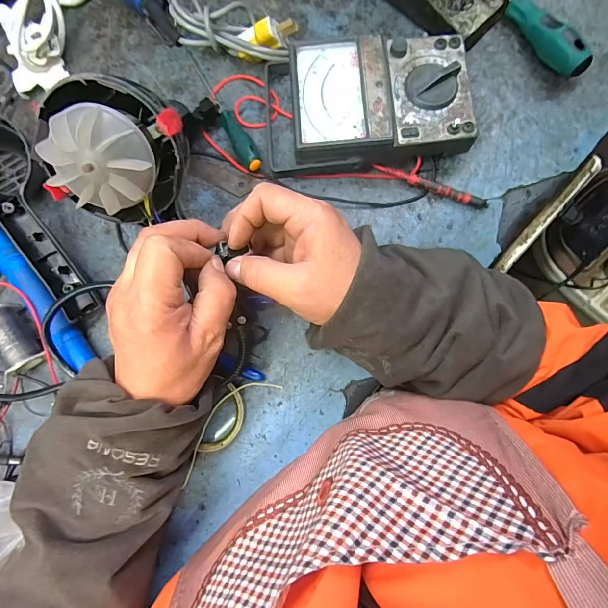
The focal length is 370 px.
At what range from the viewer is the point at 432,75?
0.339 metres

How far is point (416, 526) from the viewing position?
7.03 inches

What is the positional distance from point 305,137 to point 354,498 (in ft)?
0.962

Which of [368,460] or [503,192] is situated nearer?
[368,460]

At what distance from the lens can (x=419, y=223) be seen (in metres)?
0.369

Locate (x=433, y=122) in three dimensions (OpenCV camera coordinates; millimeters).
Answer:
(117, -164, 337)

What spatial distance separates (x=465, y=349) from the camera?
0.272 meters

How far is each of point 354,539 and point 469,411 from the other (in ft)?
0.473

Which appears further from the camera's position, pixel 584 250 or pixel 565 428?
pixel 584 250

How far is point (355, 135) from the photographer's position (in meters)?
0.339

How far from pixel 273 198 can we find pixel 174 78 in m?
0.262

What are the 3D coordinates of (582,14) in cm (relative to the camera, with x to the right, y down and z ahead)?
(28.8, -30.0, 38.7)

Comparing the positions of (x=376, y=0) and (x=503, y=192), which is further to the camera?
(x=376, y=0)

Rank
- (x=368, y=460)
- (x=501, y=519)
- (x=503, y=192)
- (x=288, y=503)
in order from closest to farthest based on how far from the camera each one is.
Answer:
(x=501, y=519) < (x=368, y=460) < (x=288, y=503) < (x=503, y=192)

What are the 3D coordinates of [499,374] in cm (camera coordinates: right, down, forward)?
(14.4, 5.2, 27.5)

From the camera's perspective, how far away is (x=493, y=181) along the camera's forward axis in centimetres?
36.8

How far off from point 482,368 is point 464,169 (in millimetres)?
208

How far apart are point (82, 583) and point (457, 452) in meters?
0.256

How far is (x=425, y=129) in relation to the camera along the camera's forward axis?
0.337m

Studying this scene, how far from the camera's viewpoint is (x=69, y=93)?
0.723ft

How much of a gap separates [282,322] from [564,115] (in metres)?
0.348

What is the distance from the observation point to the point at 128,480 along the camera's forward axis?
0.817 ft

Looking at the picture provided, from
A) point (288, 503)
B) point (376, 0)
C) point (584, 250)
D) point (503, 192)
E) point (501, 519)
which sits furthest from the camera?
point (584, 250)
